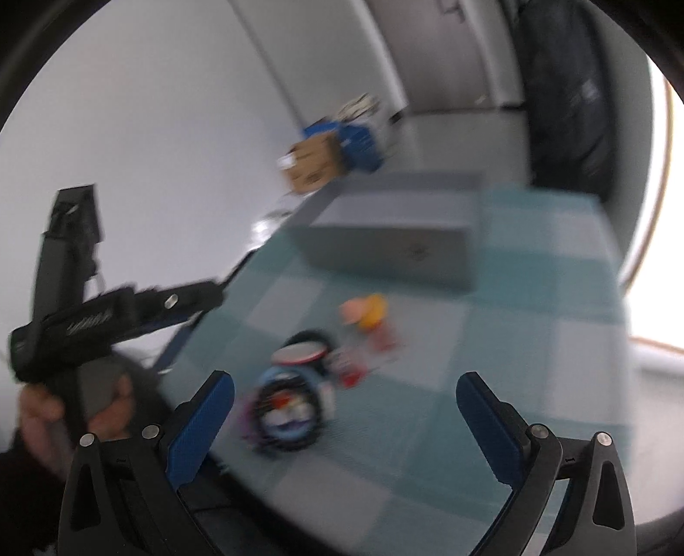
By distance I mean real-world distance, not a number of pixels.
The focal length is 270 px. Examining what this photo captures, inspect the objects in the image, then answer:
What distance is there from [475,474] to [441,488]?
0.067 ft

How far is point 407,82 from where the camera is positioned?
1896 mm

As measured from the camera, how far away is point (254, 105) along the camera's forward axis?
1.027m

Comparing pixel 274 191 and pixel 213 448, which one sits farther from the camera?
pixel 274 191

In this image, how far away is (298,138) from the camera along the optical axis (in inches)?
49.91

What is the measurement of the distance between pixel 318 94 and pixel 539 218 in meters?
1.587

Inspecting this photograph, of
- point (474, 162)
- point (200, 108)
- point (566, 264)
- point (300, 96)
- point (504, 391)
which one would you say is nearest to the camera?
point (504, 391)

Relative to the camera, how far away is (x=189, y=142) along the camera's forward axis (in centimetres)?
84.9

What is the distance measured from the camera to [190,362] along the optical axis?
0.265 meters

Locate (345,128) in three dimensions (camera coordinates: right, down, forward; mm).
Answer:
(14, -789, 1252)

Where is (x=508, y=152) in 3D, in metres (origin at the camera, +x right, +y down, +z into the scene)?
(0.891, -0.699, 1.125)

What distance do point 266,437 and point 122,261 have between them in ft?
3.172

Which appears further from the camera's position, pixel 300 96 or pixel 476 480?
pixel 300 96

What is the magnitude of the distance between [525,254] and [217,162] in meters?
1.136

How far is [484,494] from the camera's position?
0.093m

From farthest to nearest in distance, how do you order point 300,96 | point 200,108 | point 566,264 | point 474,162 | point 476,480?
1. point 300,96
2. point 474,162
3. point 200,108
4. point 566,264
5. point 476,480

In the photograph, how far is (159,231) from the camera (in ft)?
2.741

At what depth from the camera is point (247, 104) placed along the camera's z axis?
999mm

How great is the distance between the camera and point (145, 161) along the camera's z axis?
28.65 inches

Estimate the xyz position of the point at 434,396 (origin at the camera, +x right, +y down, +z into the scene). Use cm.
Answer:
(5.9, 7.4, 15.0)

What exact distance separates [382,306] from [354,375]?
65 mm

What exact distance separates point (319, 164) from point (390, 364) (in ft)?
3.625

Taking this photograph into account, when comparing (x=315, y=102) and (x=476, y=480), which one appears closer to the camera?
(x=476, y=480)
